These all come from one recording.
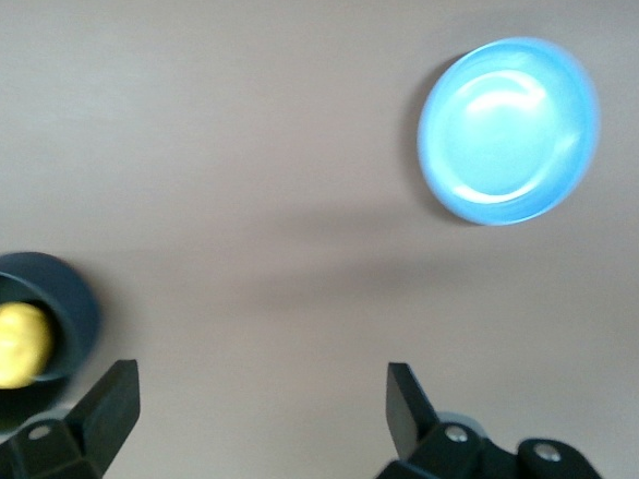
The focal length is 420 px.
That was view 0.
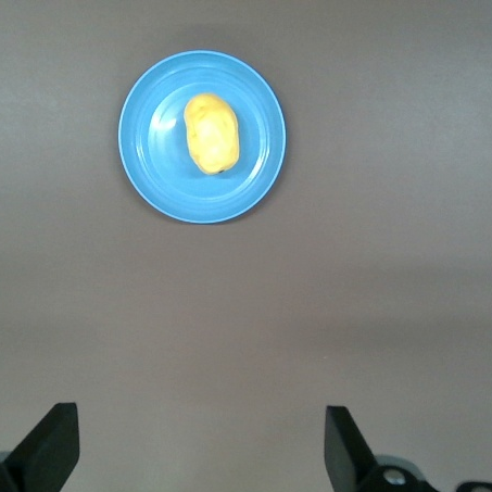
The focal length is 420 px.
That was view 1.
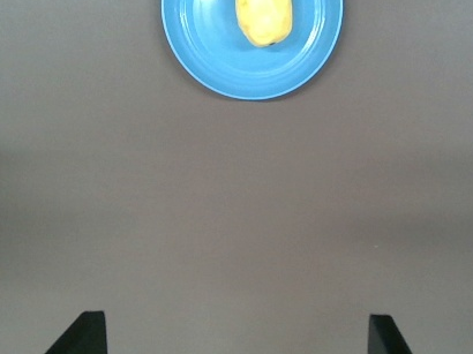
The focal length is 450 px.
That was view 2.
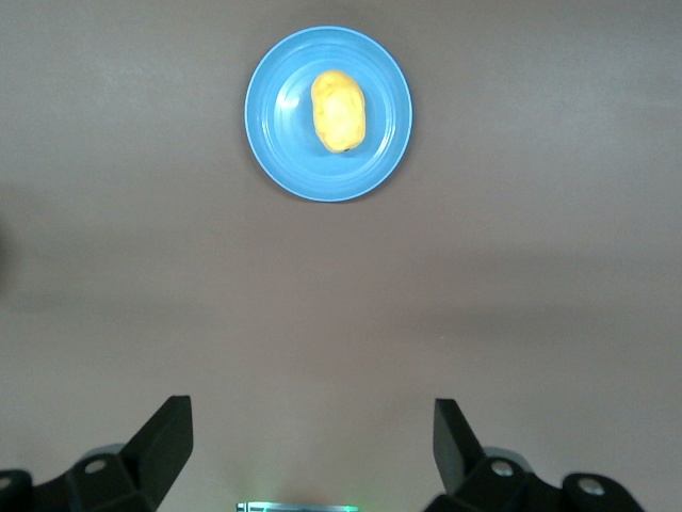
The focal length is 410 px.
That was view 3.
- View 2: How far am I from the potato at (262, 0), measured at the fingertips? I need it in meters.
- 0.373 m
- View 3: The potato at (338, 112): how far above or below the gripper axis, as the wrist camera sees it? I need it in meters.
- 0.186 m up
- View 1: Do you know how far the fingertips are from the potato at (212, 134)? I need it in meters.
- 0.369 m
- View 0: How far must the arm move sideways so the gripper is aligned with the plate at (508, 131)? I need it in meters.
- 0.256 m to the right
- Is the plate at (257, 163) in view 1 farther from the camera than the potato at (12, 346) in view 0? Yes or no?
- yes
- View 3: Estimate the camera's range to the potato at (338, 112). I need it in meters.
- 0.461 m
